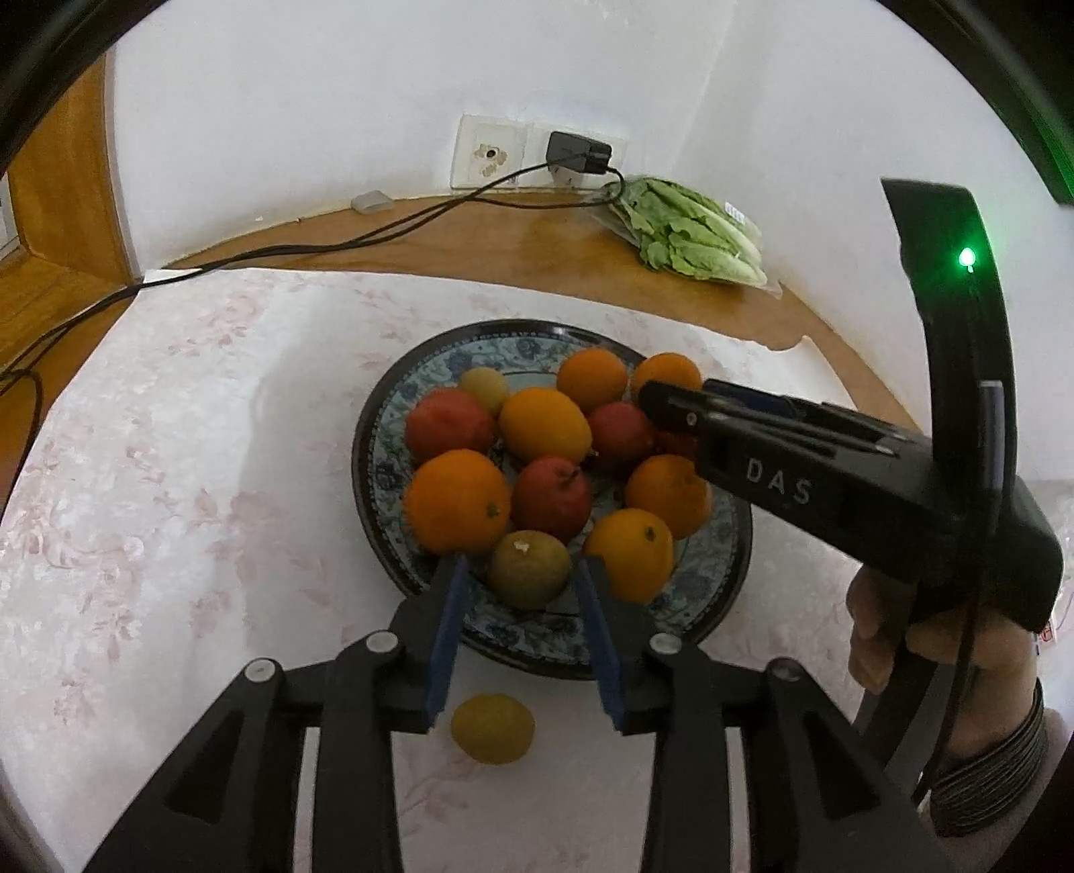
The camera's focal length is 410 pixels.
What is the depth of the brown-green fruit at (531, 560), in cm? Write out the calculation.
Physical size ≈ 2.6 cm
Endpoints: (516, 608), (541, 532)
Size in the image = sqrt((541 - 516)^2 + (608 - 532)^2) = 80 px
Depth = focal length * physical size / size in the image = 410 * 2.6 / 80 = 13.3 cm
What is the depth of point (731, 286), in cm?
40.2
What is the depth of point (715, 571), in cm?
15.5
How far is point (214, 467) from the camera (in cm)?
14.2
